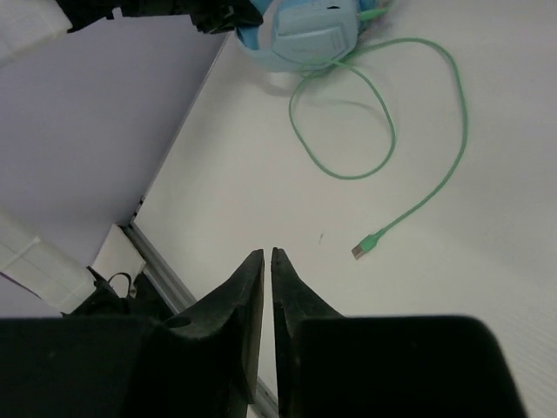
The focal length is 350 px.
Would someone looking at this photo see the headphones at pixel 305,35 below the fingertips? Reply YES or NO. NO
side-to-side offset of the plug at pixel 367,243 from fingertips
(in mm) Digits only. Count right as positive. 100
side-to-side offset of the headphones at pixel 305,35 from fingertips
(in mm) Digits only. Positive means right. 38
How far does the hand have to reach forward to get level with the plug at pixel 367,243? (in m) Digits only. 0.131
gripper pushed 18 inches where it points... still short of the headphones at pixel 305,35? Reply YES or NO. NO
